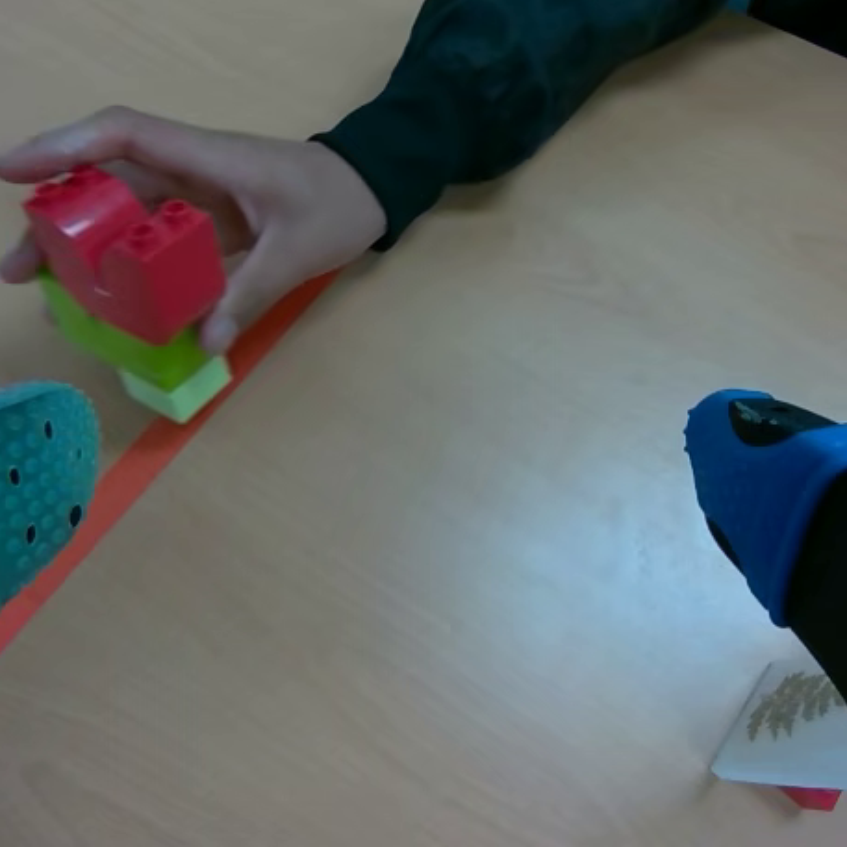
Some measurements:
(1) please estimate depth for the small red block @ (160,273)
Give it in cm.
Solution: approximately 25.8cm
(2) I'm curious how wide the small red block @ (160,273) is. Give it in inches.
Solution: approximately 2.1in
